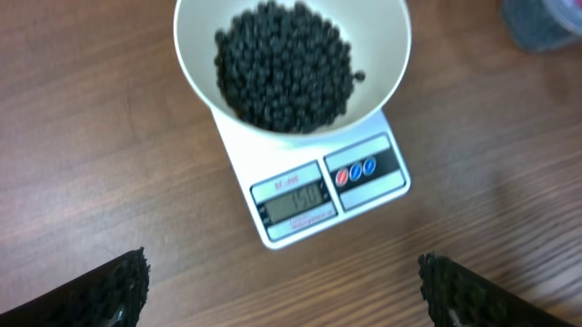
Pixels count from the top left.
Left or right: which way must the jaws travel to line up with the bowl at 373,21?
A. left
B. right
B
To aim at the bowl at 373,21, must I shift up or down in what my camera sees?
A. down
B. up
B
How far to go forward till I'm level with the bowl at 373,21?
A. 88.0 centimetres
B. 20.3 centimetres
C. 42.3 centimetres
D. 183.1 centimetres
B
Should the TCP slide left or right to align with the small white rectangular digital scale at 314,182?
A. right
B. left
A
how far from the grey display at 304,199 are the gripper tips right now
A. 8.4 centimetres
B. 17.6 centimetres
B
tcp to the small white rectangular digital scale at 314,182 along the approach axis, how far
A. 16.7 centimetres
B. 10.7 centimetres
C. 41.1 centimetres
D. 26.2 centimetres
A
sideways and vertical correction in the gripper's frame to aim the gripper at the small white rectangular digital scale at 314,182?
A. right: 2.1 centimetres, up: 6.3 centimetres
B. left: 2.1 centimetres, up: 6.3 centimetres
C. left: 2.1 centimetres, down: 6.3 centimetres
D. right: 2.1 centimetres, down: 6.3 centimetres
D
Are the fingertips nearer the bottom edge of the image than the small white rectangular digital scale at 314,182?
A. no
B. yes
B
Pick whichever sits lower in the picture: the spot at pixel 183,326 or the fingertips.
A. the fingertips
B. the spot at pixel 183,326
B
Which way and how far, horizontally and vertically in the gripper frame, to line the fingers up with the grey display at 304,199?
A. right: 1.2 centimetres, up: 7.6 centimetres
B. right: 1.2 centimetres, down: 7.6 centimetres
B
